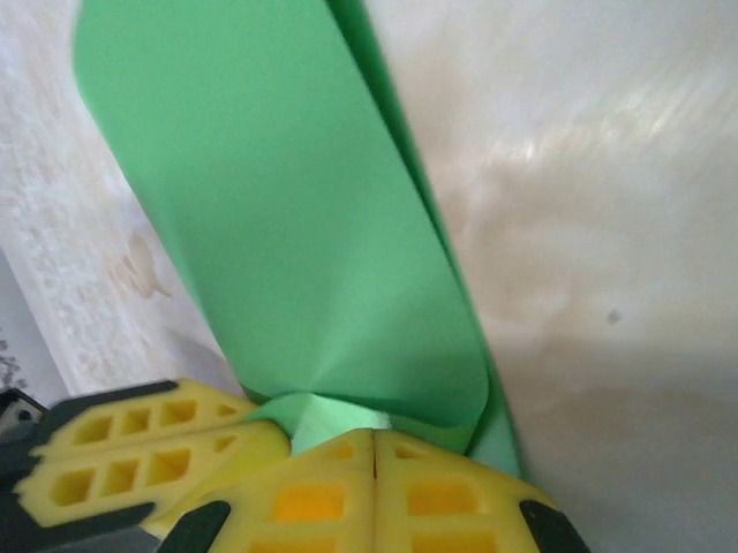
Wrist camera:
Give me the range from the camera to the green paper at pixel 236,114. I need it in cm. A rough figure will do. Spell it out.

Nine centimetres.

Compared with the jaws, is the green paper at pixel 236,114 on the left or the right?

Left.

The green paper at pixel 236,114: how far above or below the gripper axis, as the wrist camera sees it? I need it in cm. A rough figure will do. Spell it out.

Up by six centimetres.

